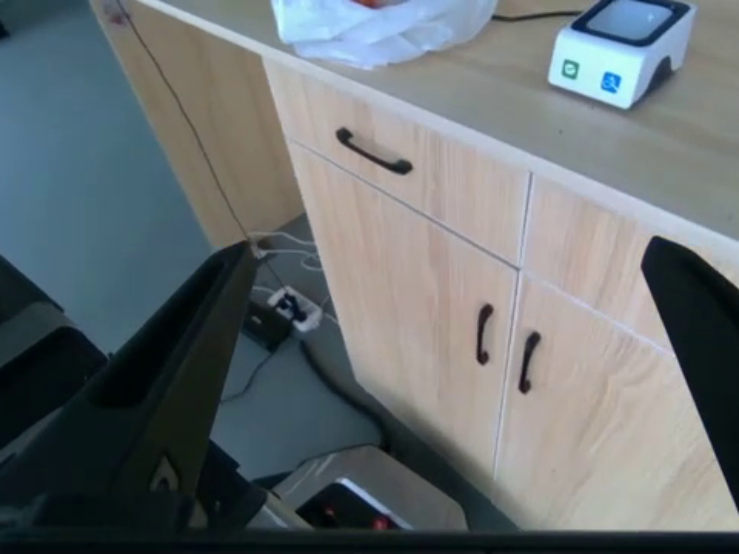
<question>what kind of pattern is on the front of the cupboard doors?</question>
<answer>light wood grain</answer>
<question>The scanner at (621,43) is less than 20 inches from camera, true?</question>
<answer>Yep.</answer>
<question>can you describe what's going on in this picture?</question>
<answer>a gripper with two dark jaws is angled over a wooden cabinet with a countertop. a white plastic bag and a small white device sit on top, and the cabinet has a drawer and doors with dark handles. on the grey floor beside it there are some cables and a power strip.</answer>
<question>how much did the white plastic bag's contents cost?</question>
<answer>i can't tell what they cost from the photo.</answer>
